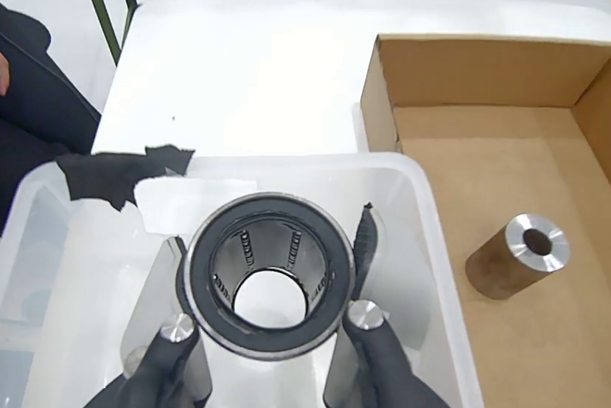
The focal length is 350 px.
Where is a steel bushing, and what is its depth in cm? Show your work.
Pixel: (517, 265)
Edges: (468, 280), (561, 230)
Apparent size = sqrt((561 - 468)^2 + (280 - 230)^2) = 106 px
Real size: about 6.2 cm
Depth = focal length * real size / apparent size = 350 * 6.2 / 106 = 20.5 cm
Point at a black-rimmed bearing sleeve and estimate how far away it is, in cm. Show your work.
Pixel: (267, 345)
Edges: (236, 353), (299, 198)
Apparent size = sqrt((299 - 236)^2 + (353 - 198)^2) = 167 px
Real size: about 5.0 cm
Depth = focal length * real size / apparent size = 350 * 5.0 / 167 = 10.5 cm
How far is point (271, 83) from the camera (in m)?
0.340
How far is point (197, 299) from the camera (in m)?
0.101
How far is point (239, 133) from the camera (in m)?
0.309
